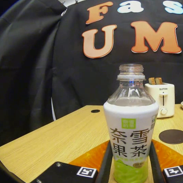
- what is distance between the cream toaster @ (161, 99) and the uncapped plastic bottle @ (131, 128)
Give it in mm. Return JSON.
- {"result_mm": 341}
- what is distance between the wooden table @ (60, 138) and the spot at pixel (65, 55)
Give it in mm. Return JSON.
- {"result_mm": 815}
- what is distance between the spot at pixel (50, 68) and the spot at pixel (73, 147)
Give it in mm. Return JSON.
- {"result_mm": 863}
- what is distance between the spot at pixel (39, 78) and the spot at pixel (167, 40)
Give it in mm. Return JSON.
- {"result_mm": 1011}
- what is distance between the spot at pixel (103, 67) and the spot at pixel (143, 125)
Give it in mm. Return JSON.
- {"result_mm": 730}
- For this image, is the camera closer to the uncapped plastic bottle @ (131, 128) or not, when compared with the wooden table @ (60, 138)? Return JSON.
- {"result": true}
